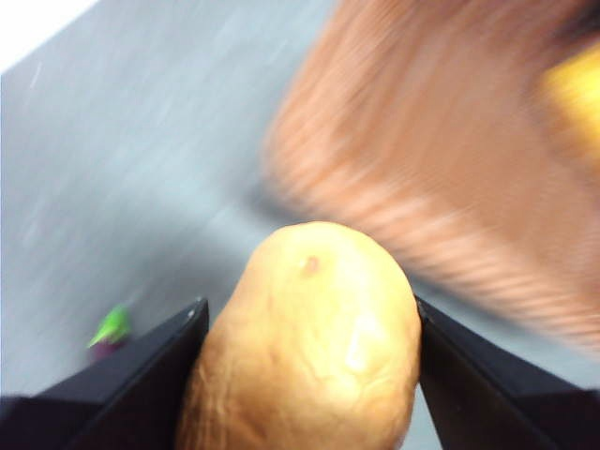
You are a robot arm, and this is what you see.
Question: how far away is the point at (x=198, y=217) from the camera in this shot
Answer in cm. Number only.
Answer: 44.3

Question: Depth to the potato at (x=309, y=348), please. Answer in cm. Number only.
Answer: 8.5

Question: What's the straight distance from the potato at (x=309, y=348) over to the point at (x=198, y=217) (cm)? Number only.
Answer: 37.7

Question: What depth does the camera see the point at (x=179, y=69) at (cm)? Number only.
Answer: 54.8

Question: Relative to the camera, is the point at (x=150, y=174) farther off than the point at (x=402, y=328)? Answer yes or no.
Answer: Yes.

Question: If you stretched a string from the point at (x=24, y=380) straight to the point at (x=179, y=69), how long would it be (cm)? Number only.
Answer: 38.7

